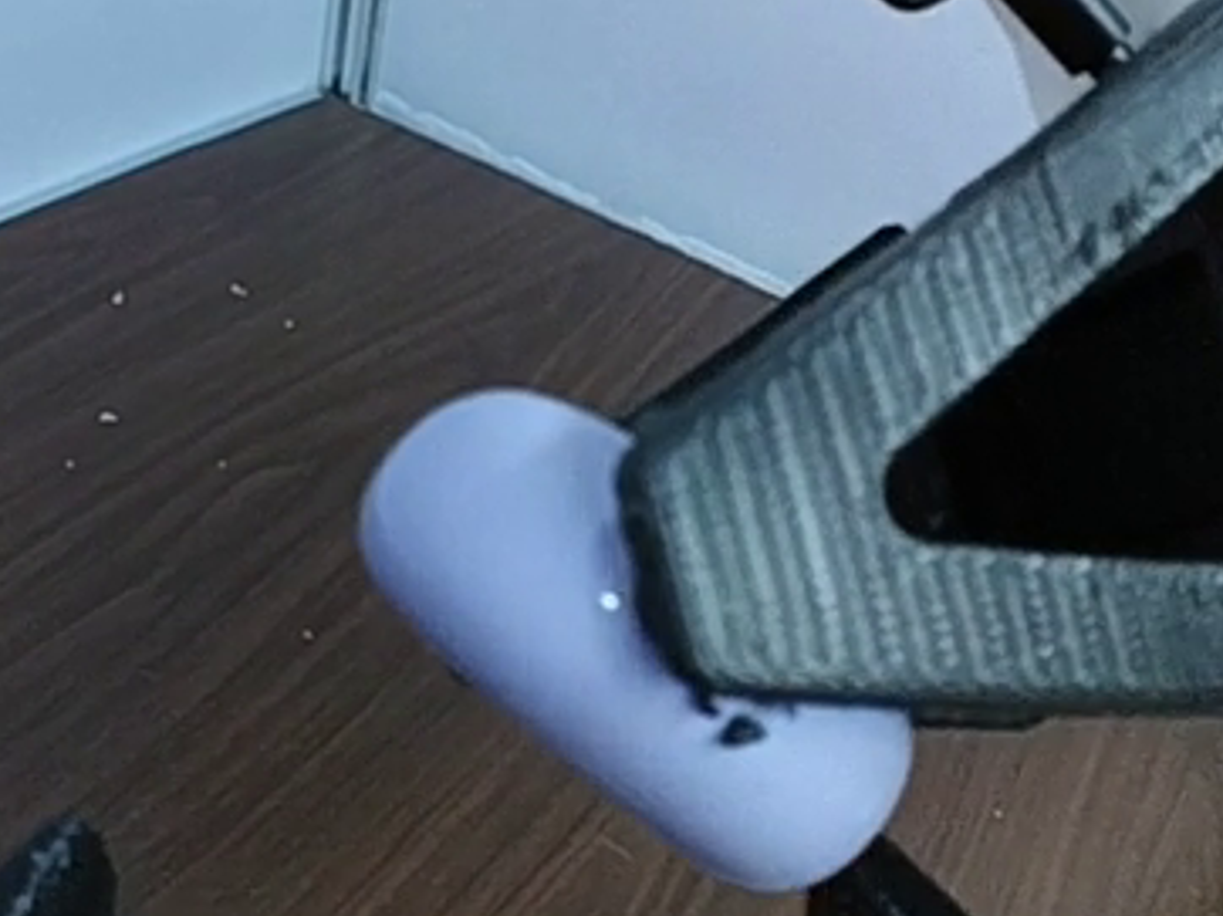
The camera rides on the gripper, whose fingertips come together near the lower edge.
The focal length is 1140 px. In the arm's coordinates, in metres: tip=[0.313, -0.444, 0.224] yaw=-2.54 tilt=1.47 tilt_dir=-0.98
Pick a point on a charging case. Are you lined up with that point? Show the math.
Charging case: at (640, 654)
Going straight down, the gripper lands at: (460, 888)
Error right in the image ≈ 0.003 m
Error up in the image ≈ -0.011 m (as if seen from straight overhead; perspective puts the point's pixel above the landing spot)
Image right, in the arm's axes = (cos(yaw), sin(yaw)) = (cos(-2.54), sin(-2.54)) = (-0.824, -0.566)
Image up, in the arm's axes = (-sin(yaw), cos(yaw)) = (0.566, -0.824)
Move = error right × image right + error up × image up = 0.003 × (-0.824, -0.566) + (-0.011) × (0.566, -0.824) = (-0.009, 0.007) m
New position = tip + move = (0.313, -0.444) + (-0.009, 0.007) = (0.304, -0.437) m
Length of the move = √((-0.009)² + 0.007²) = 0.011 m
Lined up (within 0.02 m)? 0.011 < 0.02, so yes
